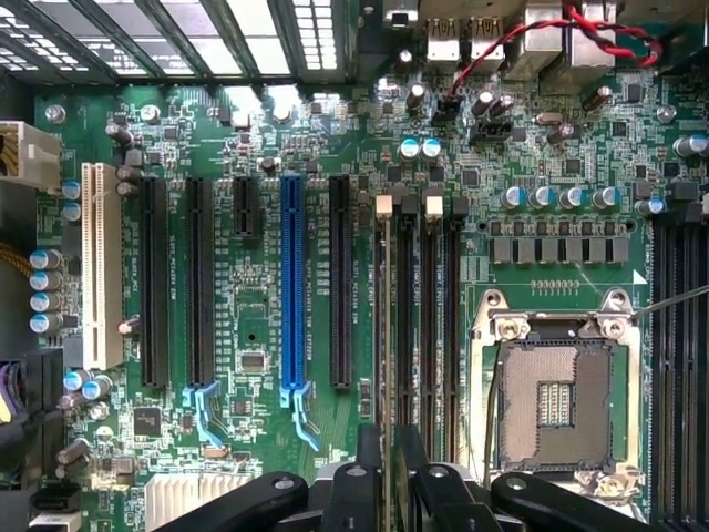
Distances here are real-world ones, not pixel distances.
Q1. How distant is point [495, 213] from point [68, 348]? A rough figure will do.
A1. 20 cm.

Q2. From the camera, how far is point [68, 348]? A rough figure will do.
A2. 19 cm.

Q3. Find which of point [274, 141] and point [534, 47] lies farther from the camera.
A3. Point [274, 141].

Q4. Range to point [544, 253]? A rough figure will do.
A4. 19 cm.

